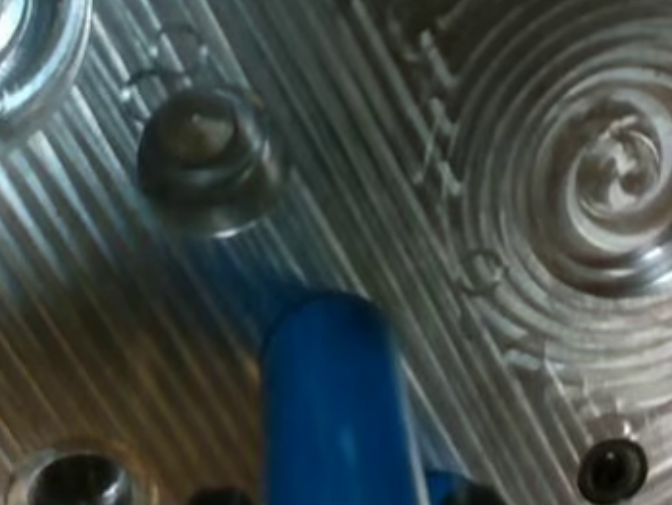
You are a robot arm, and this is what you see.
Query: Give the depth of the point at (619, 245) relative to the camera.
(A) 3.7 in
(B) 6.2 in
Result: B
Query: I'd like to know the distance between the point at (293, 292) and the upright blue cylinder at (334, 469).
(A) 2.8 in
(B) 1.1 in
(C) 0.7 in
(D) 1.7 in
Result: D
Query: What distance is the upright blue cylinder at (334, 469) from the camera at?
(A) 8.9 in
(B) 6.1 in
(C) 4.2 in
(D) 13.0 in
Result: C
